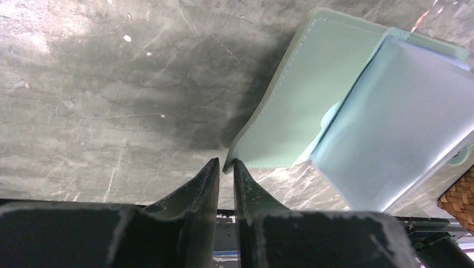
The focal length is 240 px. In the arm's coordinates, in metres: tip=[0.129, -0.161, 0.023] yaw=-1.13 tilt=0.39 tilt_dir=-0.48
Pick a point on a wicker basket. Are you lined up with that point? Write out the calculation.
Wicker basket: pixel (456, 199)
Spot straight below the gripper: (219, 146)
Error right in the image ≈ 0.299 m
Error up in the image ≈ -0.141 m
Image right, in the arm's axes = (cos(yaw), sin(yaw)) = (cos(-1.13), sin(-1.13)) = (0.427, -0.904)
Image up, in the arm's axes = (-sin(yaw), cos(yaw)) = (0.904, 0.427)
Move = error right * image right + error up * image up = 0.299 * (0.427, -0.904) + (-0.141) * (0.904, 0.427) = (0.000, -0.331) m
Goal = tip + move = (0.129, -0.161) + (0.000, -0.331) = (0.129, -0.492) m
Length of the move = sqrt(0.000^2 + (-0.331)^2) = 0.331 m
Lined up (within 0.02 m)? 0.331 >= 0.02, so no
